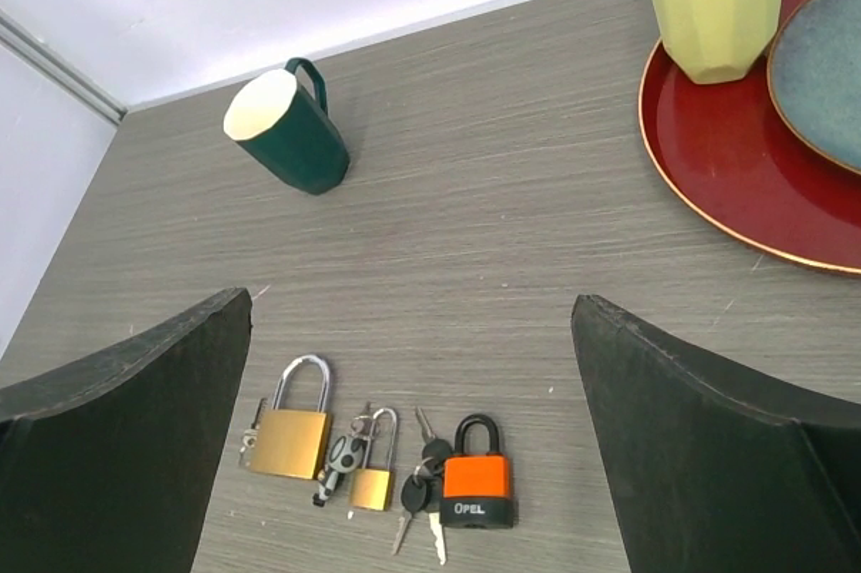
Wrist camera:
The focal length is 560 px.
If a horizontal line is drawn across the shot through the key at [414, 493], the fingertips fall above it.
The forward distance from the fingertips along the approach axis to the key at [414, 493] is 0.03 m.
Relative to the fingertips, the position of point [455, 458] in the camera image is lower.
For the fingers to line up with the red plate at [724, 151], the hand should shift 0.22 m to the right.
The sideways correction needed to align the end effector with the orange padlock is 0.04 m to the right.
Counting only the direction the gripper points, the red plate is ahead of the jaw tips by 0.23 m.
